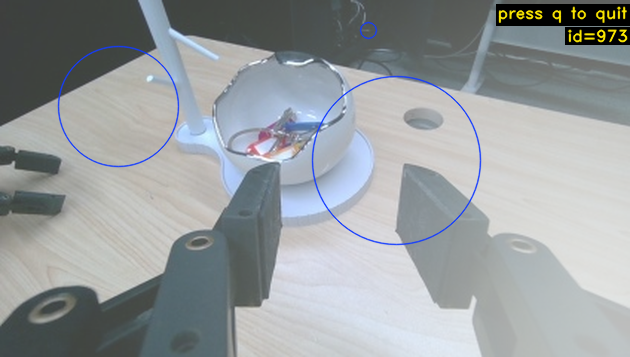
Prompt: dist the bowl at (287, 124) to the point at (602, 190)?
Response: 12.7 inches.

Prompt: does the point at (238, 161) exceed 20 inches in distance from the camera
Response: No.

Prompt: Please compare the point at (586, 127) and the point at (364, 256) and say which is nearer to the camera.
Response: The point at (364, 256).

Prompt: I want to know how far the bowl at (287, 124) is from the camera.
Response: 14.1 inches.

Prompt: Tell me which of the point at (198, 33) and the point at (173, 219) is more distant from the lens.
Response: The point at (198, 33).

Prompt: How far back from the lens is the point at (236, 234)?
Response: 2.9 inches.

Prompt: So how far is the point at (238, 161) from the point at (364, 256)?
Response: 5.5 inches.

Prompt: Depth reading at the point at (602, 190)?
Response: 12.3 inches.

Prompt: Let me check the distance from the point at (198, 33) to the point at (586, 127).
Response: 58.4 inches.

